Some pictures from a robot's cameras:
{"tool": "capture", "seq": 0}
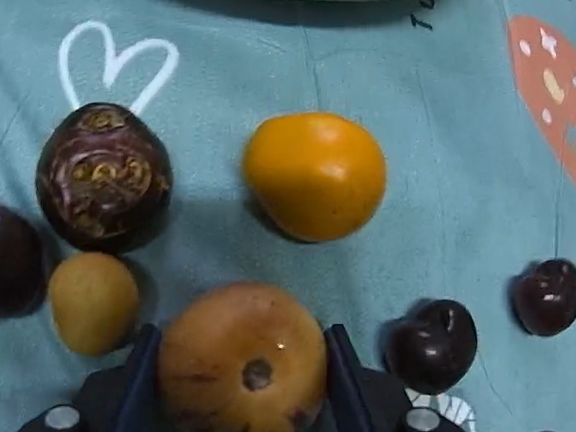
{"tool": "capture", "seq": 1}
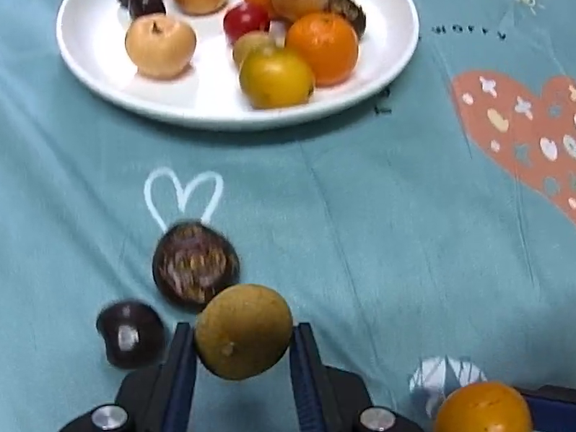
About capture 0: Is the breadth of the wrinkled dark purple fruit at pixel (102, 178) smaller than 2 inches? Yes.
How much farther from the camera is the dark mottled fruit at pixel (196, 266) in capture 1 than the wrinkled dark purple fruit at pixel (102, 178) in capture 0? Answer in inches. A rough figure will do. 3 inches.
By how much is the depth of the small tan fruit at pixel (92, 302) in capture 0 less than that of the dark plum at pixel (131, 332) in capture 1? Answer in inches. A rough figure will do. 3 inches.
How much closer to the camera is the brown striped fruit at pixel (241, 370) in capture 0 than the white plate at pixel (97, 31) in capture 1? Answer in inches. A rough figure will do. 8 inches.
